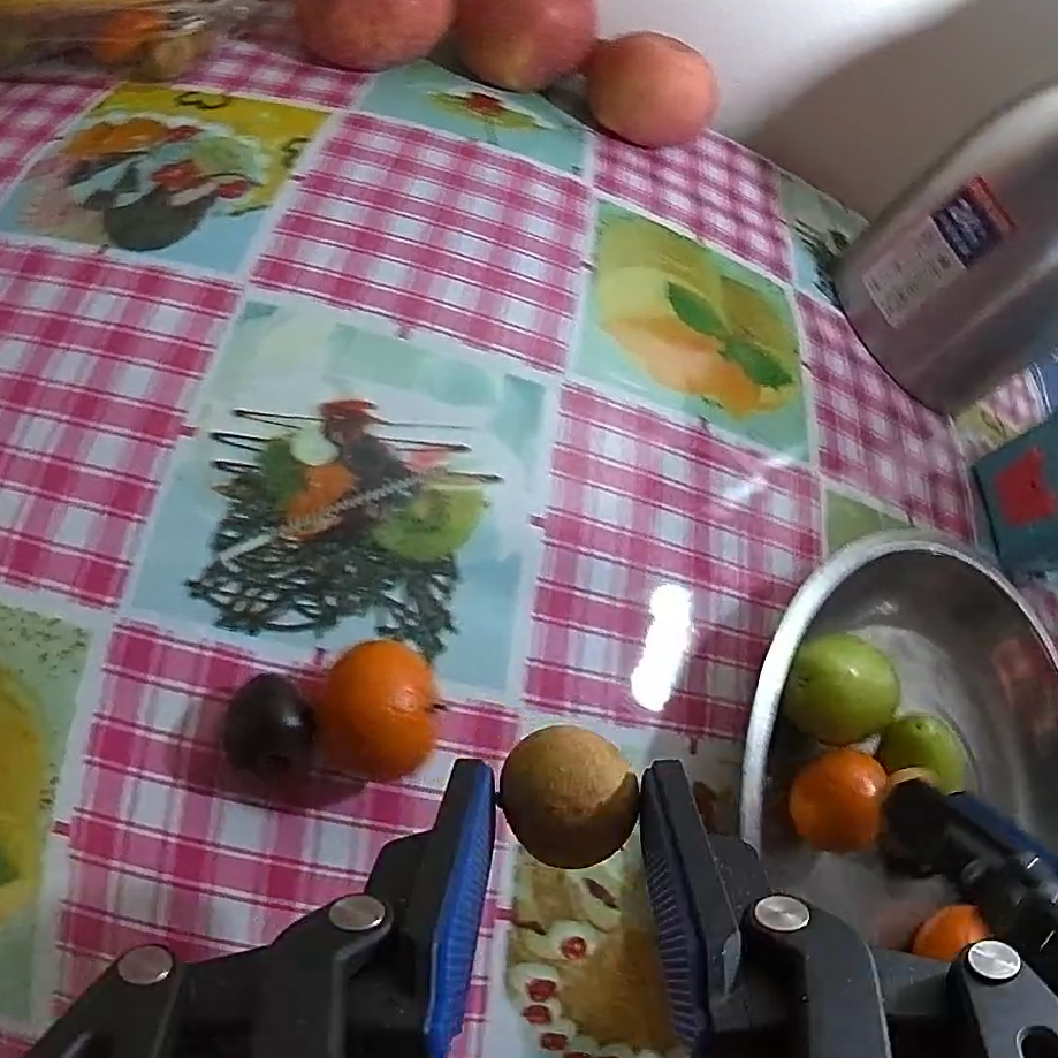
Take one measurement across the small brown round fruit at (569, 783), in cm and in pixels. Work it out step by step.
Actual span ≈ 2.5 cm
Edge pixels: (569, 725), (569, 868)
Span in pixels = 868 − 725 = 143 px
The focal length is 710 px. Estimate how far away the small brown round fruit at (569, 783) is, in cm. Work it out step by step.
Depth = focal length × actual span / span in pixels = 710 × 2.5 / 143 = 12.4 cm
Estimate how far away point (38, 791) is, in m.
0.148
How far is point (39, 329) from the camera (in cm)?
18.1
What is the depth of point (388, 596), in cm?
20.6
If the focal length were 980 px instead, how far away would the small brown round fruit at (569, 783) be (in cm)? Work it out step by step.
Depth = focal length × actual span / span in pixels = 980 × 2.5 / 143 = 17.1 cm
